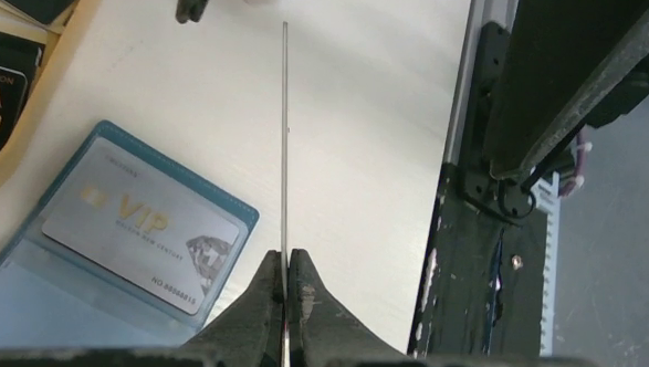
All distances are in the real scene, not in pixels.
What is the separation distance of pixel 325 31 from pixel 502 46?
193 millimetres

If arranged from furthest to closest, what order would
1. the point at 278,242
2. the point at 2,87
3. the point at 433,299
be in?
the point at 433,299
the point at 278,242
the point at 2,87

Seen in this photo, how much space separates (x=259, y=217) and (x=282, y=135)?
0.210 feet

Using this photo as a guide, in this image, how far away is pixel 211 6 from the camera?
0.32m

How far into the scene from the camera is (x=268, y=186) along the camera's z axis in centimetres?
29.9

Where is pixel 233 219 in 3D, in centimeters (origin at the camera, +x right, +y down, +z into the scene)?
(-5.2, 2.0, 26.7)

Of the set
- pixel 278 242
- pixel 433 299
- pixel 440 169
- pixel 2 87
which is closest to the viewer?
pixel 2 87

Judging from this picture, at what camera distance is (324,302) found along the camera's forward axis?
9.8 cm

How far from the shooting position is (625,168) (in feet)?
1.72

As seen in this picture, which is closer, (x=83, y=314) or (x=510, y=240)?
(x=83, y=314)

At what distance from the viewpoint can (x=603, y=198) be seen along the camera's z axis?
0.48 m

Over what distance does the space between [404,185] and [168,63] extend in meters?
0.18

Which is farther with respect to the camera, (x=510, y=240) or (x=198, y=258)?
(x=510, y=240)

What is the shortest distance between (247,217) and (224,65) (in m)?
0.10

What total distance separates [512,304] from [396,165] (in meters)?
0.14

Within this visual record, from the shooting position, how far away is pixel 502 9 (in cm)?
50.2

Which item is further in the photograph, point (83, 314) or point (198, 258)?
point (198, 258)

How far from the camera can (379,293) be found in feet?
1.03

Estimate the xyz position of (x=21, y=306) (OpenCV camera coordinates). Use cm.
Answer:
(-13.6, 5.5, 20.3)

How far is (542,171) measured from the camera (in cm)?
40.1

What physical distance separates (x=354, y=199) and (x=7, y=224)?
0.21m

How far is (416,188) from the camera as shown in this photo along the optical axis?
36.3 cm

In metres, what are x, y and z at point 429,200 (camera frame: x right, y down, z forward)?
(0.078, 0.013, 0.366)
